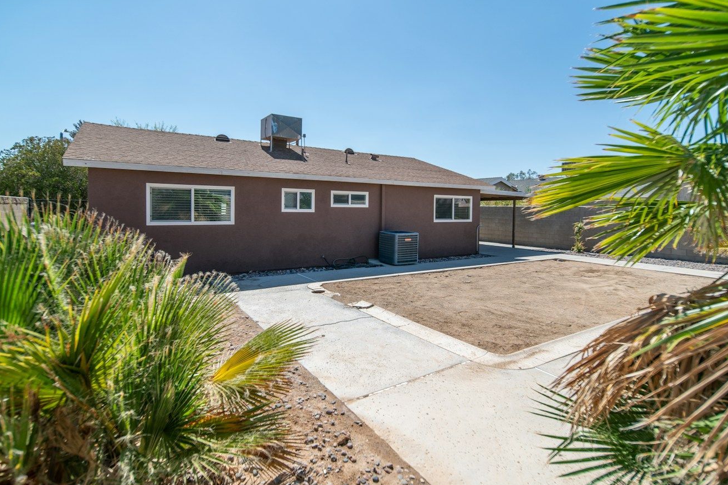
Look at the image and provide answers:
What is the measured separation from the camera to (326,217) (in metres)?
11.3

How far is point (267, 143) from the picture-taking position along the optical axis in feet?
41.3

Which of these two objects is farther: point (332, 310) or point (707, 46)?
point (332, 310)

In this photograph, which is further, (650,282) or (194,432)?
(650,282)

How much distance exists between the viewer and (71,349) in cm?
157

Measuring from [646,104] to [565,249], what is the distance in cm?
1611

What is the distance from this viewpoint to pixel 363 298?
7583mm

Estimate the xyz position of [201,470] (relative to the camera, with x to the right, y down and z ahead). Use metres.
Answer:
(-0.77, 1.07, 1.83)

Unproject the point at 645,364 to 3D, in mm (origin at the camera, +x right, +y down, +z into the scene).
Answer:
(1225, 521, 1665)

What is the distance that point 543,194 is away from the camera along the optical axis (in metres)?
2.05

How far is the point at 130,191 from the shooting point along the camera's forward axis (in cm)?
858

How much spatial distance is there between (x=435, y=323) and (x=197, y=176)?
704 cm

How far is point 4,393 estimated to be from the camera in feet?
5.14

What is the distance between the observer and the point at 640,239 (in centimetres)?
246

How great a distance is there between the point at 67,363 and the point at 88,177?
27.3ft

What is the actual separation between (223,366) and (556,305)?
6.83m

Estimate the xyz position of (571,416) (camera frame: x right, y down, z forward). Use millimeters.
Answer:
(953, 789, 1774)

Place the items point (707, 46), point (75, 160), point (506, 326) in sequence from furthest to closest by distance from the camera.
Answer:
point (75, 160)
point (506, 326)
point (707, 46)

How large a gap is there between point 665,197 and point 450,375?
2.82 metres

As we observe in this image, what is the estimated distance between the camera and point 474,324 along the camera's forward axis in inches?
239

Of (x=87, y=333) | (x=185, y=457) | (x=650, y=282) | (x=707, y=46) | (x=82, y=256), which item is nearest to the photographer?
(x=707, y=46)

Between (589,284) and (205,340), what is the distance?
9859 millimetres

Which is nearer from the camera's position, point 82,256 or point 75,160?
point 82,256
